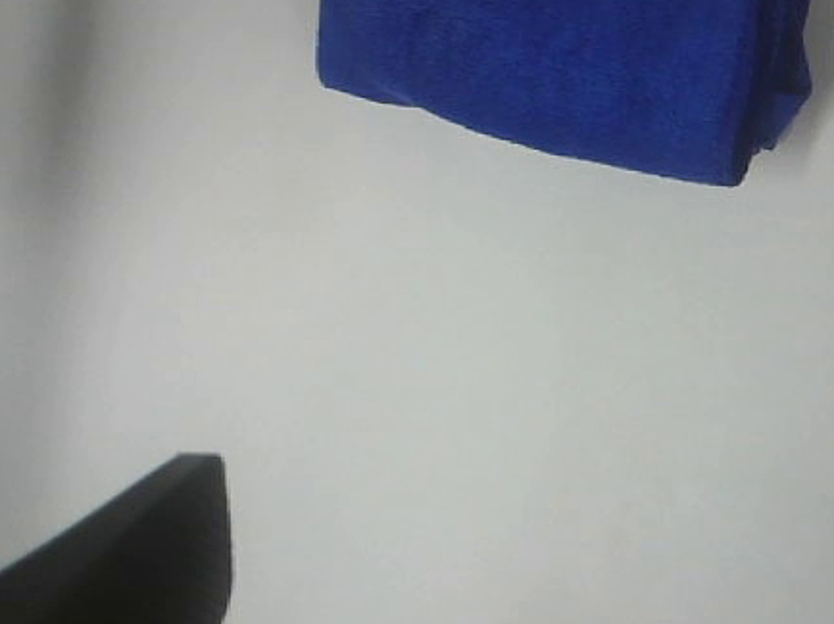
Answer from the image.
> Quick one: fingertip distance to the towel located at [581, 2]? Tell me briefly.
Roughly 0.194 metres.
